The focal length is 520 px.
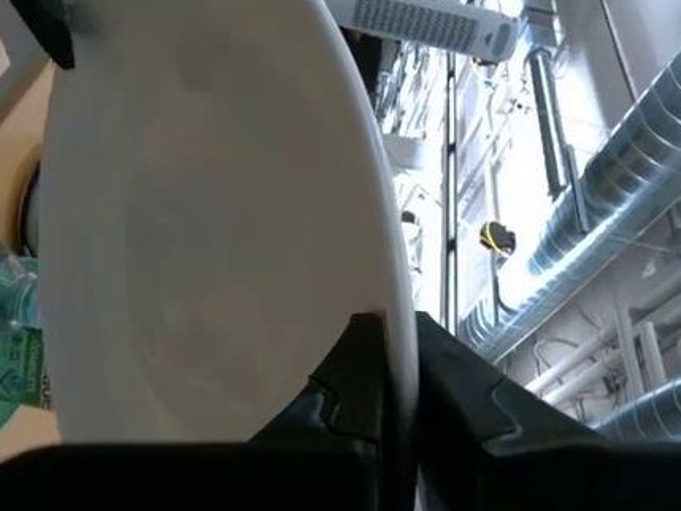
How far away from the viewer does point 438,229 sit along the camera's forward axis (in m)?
4.975

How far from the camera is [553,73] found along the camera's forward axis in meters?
4.172

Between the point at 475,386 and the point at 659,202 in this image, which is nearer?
the point at 475,386

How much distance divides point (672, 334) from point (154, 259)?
302.7cm

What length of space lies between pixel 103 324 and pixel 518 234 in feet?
13.838

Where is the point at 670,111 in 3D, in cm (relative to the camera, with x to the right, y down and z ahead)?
(169.2, -73.7, 261.2)

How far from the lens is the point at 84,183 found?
203 mm

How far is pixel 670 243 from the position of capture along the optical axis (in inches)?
118.43

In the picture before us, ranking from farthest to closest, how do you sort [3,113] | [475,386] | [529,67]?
1. [529,67]
2. [3,113]
3. [475,386]

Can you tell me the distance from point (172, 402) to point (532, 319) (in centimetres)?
404.2

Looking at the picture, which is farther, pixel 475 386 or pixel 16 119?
pixel 16 119

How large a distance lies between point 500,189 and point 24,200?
13.684 feet

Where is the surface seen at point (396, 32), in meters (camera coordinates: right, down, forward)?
(0.199, -0.802, 1.832)

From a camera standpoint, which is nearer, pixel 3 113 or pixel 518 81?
pixel 3 113

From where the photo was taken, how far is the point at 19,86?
677 millimetres

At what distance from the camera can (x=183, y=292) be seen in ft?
0.577

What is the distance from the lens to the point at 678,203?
9.894ft

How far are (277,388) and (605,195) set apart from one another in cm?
344.9

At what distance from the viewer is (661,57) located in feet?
10.432

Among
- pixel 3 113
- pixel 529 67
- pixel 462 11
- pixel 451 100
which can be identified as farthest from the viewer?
pixel 451 100

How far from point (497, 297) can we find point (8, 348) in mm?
3767

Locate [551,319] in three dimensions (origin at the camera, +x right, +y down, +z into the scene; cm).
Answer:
(158.0, 48.2, 383.6)

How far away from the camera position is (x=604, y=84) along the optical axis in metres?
3.672
